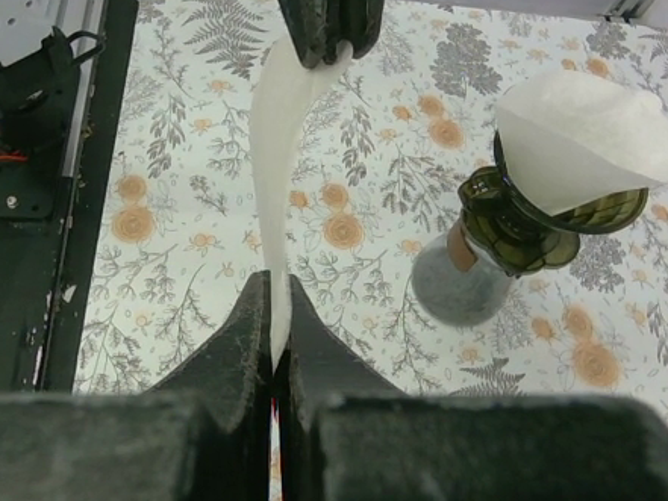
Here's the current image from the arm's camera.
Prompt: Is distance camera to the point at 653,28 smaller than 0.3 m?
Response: No

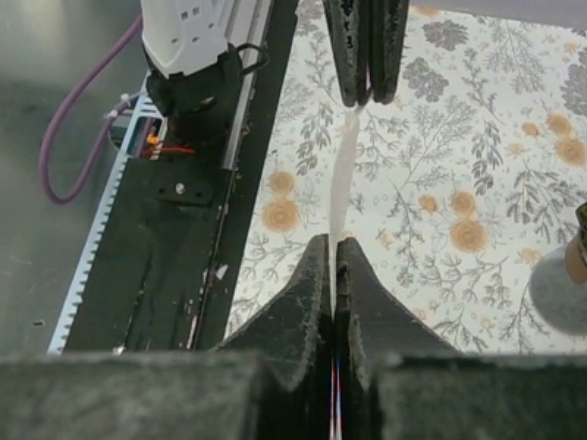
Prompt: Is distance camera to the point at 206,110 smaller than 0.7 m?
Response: Yes

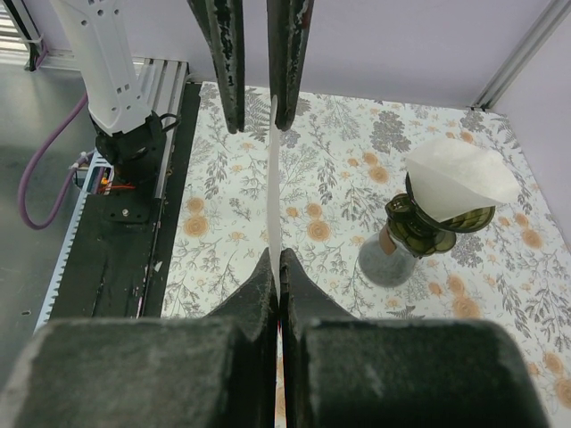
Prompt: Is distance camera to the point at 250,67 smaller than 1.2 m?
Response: Yes

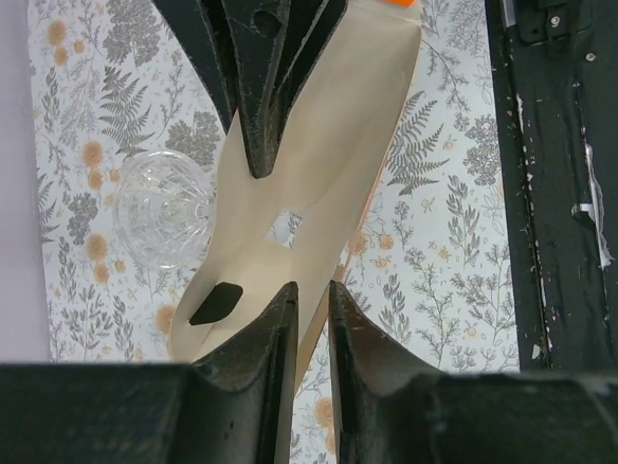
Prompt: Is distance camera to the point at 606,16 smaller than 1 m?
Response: Yes

